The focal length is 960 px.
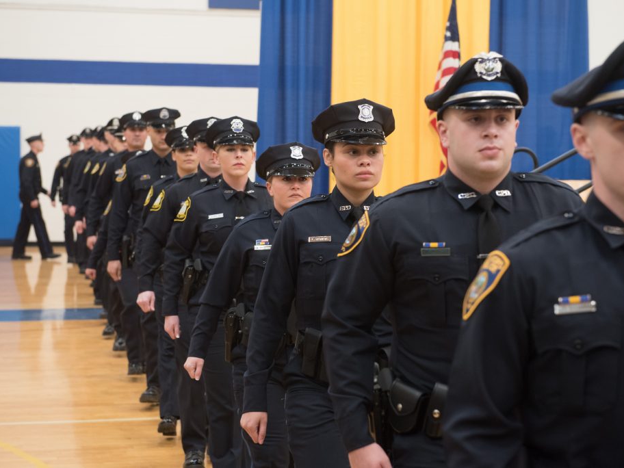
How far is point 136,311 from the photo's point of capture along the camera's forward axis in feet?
25.7

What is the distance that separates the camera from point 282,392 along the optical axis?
3956 millimetres

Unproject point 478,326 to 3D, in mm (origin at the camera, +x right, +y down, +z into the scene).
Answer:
(306, 169, 1770)

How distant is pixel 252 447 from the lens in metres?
3.93

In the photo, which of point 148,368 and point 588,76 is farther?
point 148,368

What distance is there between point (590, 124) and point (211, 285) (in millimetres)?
2969

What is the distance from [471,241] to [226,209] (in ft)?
10.2

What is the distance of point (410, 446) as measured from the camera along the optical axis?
2.45 m

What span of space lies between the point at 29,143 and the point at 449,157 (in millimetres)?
15201

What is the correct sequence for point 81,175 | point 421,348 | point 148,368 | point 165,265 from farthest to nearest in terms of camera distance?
point 81,175 > point 148,368 > point 165,265 > point 421,348

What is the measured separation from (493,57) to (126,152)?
7.17 m

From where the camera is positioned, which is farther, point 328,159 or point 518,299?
point 328,159

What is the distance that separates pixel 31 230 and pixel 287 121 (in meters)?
14.1

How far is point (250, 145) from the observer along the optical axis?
5.32 metres

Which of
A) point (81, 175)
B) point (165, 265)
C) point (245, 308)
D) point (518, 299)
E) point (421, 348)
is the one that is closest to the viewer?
point (518, 299)

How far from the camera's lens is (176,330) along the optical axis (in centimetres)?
552

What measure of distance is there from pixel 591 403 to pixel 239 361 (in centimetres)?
284

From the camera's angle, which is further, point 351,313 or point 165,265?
point 165,265

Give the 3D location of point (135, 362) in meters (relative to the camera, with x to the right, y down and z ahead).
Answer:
(-1.50, 1.09, 8.20)

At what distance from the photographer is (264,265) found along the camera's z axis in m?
4.42

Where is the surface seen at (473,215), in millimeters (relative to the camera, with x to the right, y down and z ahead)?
(411, -46, 2453)

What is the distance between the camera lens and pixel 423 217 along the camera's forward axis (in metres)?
2.49

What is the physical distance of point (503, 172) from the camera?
8.07ft
